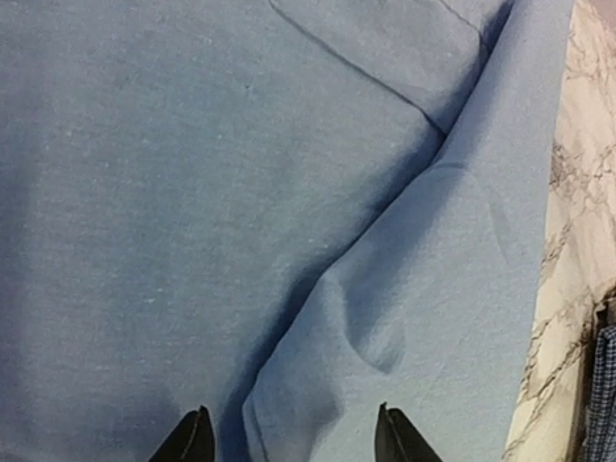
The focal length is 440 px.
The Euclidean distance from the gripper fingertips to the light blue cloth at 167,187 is 7.0 centimeters.
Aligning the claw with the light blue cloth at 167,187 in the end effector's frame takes 3.4 centimeters to the left and 4.2 centimeters up.
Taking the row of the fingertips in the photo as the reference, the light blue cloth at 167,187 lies above it.
